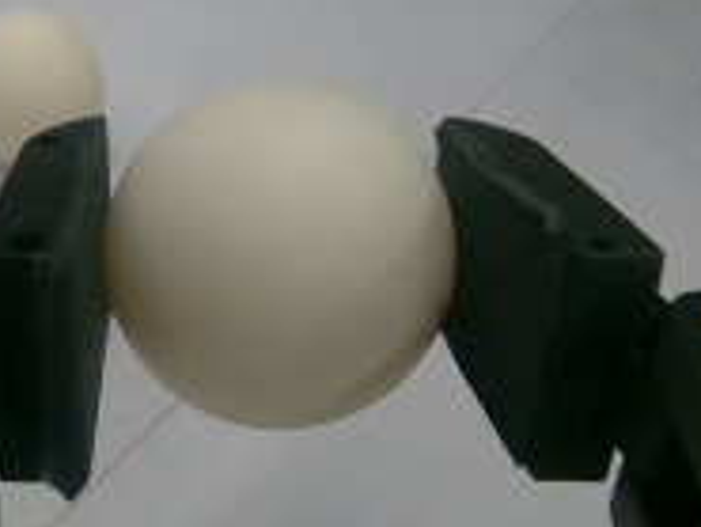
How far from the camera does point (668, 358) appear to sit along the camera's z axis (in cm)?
8.1

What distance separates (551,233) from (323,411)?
34 mm

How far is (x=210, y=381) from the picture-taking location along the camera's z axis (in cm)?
9.7

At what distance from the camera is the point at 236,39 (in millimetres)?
268

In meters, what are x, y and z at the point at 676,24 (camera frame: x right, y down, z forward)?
(0.126, -0.094, 0.346)

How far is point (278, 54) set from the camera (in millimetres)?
269

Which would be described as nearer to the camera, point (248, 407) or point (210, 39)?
point (248, 407)

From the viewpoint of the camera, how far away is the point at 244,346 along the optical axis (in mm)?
93

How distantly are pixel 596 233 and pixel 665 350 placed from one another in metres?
0.013

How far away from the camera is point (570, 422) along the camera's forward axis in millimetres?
91

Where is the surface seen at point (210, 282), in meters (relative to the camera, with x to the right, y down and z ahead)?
(-0.016, 0.002, 0.092)

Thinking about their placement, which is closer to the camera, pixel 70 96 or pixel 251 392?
pixel 251 392

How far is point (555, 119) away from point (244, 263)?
0.717ft

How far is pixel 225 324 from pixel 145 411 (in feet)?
0.325

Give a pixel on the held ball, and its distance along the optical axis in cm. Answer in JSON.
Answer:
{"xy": [282, 255], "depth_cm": 9.1}

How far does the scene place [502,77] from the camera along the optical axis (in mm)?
295

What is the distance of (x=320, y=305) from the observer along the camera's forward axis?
0.093 m

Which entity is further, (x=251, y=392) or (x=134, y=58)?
(x=134, y=58)
